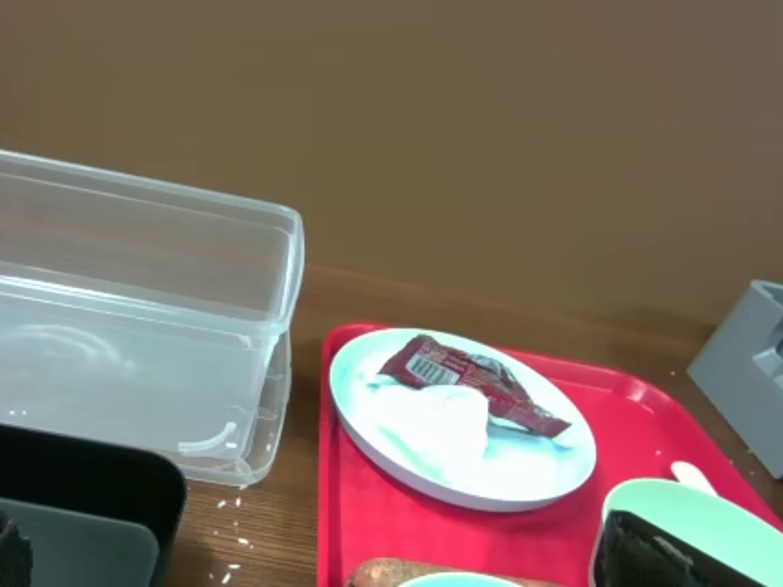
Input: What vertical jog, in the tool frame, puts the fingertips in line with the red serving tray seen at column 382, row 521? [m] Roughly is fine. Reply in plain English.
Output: The up/down offset of the red serving tray seen at column 382, row 521 from the tool axis, in gripper coordinates, is 0.17 m down.
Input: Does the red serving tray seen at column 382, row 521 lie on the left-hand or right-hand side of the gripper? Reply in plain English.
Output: The lateral correction needed for the red serving tray seen at column 382, row 521 is to the right.
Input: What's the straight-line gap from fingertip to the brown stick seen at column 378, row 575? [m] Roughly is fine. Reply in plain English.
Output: The distance separating the brown stick seen at column 378, row 575 from the fingertips is 0.19 m.
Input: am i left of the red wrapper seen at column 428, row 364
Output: yep
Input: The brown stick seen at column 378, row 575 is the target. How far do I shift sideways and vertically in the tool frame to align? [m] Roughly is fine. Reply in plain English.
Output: The alignment correction needed for the brown stick seen at column 378, row 575 in the tool frame is 0.03 m right and 0.14 m down.
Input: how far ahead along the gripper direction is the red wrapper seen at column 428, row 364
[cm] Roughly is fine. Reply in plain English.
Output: Along where the gripper points, the separation between its tips and the red wrapper seen at column 428, row 364 is 27 cm.
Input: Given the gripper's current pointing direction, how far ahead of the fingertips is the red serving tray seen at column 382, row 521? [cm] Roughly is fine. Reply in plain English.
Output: The along-axis distance from the fingertips to the red serving tray seen at column 382, row 521 works out to 18 cm.
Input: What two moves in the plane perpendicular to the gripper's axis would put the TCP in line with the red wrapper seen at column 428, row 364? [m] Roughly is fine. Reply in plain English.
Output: The alignment correction needed for the red wrapper seen at column 428, row 364 in the gripper's frame is 0.08 m right and 0.12 m down.
